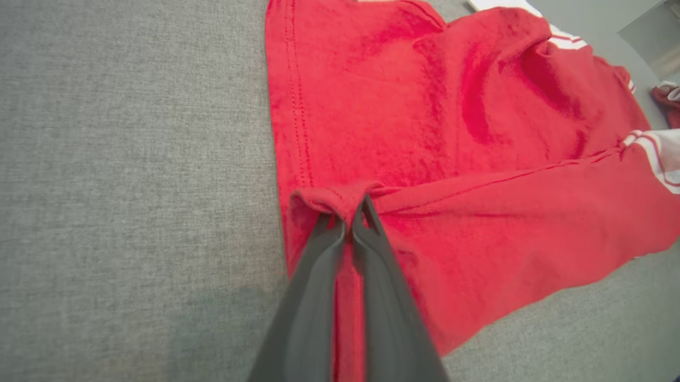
**Please report the distance between the lens and point (583, 183).**
7.3 inches

**Please estimate how far point (540, 181) lies from point (583, 183).**
1.9 inches

**Can you tell me which is farther away, point (314, 105) or point (181, 145)?**
Point (314, 105)

**In this picture, how far from the camera is point (459, 161)?**
6.6 inches

**the depth at point (540, 181)?**
6.7 inches

**More than 8 inches between the camera and point (483, 246)?**
Nope

**How far is point (180, 85) from where the picture was taken?**
5.1 inches

